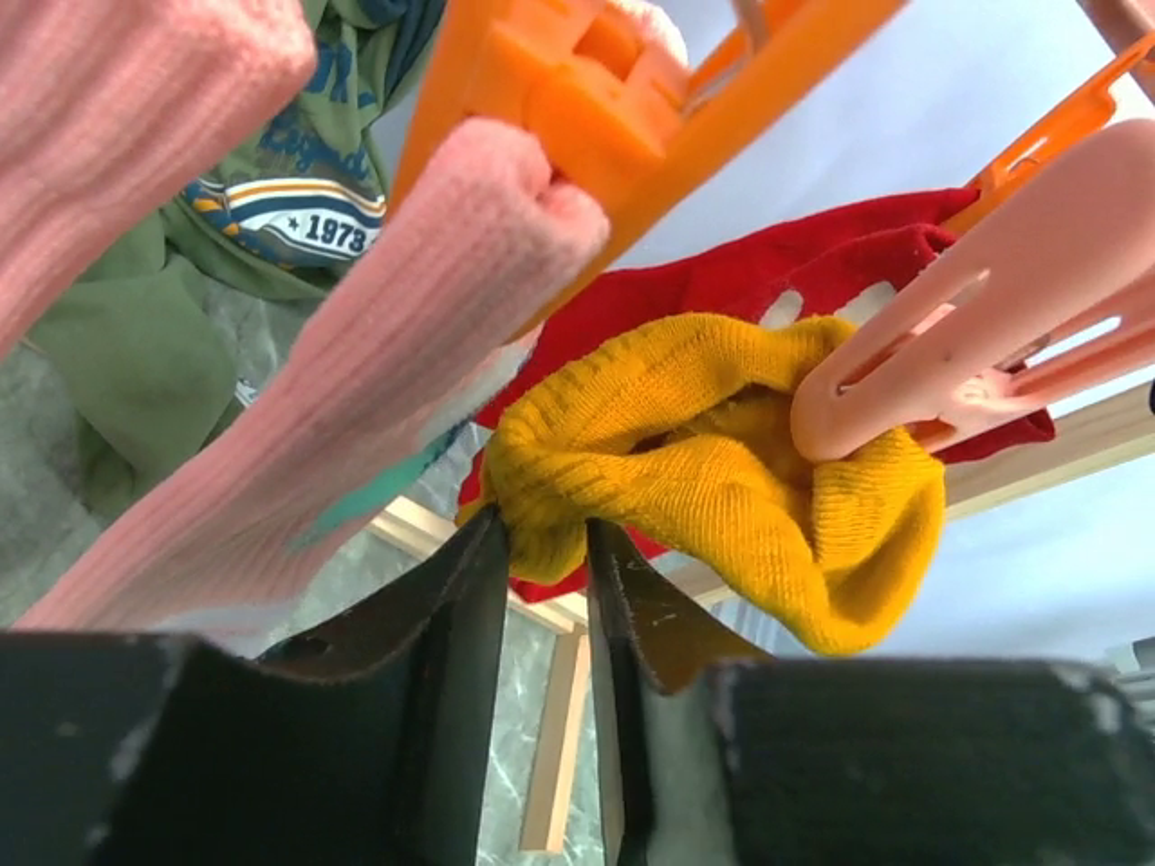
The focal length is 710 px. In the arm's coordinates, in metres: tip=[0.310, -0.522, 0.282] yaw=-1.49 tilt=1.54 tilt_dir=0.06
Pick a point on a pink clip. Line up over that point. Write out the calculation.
Pink clip: pixel (879, 386)
Spot straight below the gripper: (546, 521)
Gap right in the picture ≈ 0.017 m
Gap up in the picture ≈ 0.003 m
Picture right, in the arm's axes = (cos(yaw), sin(yaw)) = (cos(-1.49), sin(-1.49)) = (0.081, -0.997)
Picture up, in the arm's axes = (-sin(yaw), cos(yaw)) = (0.997, 0.081)
Move = gap right × picture right + gap up × picture up = 0.017 × (0.081, -0.997) + 0.003 × (0.997, 0.081) = (0.004, -0.017) m
Goal = tip + move = (0.310, -0.522) + (0.004, -0.017) = (0.314, -0.539) m
Length of the move = √(0.004² + (-0.017)²) = 0.017 m
Lined up before the move (within 0.02 m)? 0.017 < 0.02, so yes
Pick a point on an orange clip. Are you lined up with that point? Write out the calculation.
Orange clip: pixel (639, 127)
Spot straight below the gripper: (546, 521)
Gap right in the picture ≈ -0.051 m (measured in the arm's xy plane; from this camera angle, the point appears right of the landing spot)
Gap up in the picture ≈ -0.015 m (measured in the arm's xy plane; from this camera angle, the point appears above the landing spot)
Picture right, in the arm's axes = (cos(yaw), sin(yaw)) = (cos(-1.49), sin(-1.49)) = (0.081, -0.997)
Picture up, in the arm's axes = (-sin(yaw), cos(yaw)) = (0.997, 0.081)
Move = gap right × picture right + gap up × picture up = -0.051 × (0.081, -0.997) + (-0.015) × (0.997, 0.081) = (-0.019, 0.050) m
Goal = tip + move = (0.310, -0.522) + (-0.019, 0.050) = (0.291, -0.472) m
Length of the move = √((-0.019)² + 0.050²) = 0.053 m
Lined up (within 0.02 m)? 0.053 ≥ 0.02, so no
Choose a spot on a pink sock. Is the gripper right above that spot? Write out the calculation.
Pink sock: pixel (488, 239)
Spot straight below the gripper: (546, 521)
Gap right in the picture ≈ -0.059 m
Gap up in the picture ≈ -0.024 m (measured in the arm's xy plane; from this camera angle, the point appears above the landing spot)
Picture right, in the arm's axes = (cos(yaw), sin(yaw)) = (cos(-1.49), sin(-1.49)) = (0.081, -0.997)
Picture up, in the arm's axes = (-sin(yaw), cos(yaw)) = (0.997, 0.081)
Move = gap right × picture right + gap up × picture up = -0.059 × (0.081, -0.997) + (-0.024) × (0.997, 0.081) = (-0.029, 0.057) m
Goal = tip + move = (0.310, -0.522) + (-0.029, 0.057) = (0.281, -0.465) m
Length of the move = √((-0.029)² + 0.057²) = 0.064 m
Lined up (within 0.02 m)? 0.064 ≥ 0.02, so no
